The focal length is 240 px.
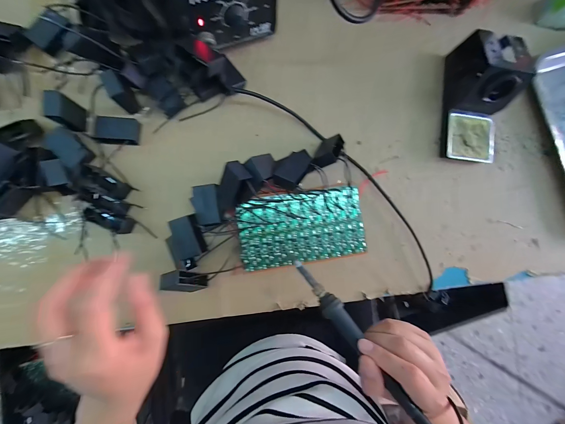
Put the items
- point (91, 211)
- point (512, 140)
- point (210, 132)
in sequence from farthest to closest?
point (512, 140), point (210, 132), point (91, 211)

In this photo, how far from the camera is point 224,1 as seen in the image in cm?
27.1

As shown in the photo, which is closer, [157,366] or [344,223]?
[157,366]

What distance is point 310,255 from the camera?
1.023 ft

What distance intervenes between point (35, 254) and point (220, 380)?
300 mm

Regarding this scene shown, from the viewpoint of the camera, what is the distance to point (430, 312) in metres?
1.166

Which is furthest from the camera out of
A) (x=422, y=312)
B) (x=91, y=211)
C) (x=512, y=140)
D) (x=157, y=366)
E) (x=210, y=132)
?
(x=422, y=312)

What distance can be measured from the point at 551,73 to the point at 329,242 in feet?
1.515

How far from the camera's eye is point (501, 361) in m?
1.176

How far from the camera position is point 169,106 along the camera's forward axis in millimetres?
313

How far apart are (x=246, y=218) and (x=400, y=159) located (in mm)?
244

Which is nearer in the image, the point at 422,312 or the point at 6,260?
the point at 6,260

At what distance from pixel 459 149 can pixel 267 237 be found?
299 millimetres

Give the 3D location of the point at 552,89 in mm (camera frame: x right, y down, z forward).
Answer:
(435, -197, 392)

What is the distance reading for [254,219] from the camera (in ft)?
1.009

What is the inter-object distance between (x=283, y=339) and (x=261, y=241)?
20.5 cm

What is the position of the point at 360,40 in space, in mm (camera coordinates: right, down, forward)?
(116, -255, 361)

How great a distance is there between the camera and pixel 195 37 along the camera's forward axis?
29.3 cm

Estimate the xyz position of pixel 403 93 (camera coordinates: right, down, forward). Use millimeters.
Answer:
(183, -179, 367)

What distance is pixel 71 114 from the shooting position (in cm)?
28.8

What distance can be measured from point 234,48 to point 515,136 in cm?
44.8

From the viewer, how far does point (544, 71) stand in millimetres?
387

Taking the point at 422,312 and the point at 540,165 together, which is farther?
the point at 422,312
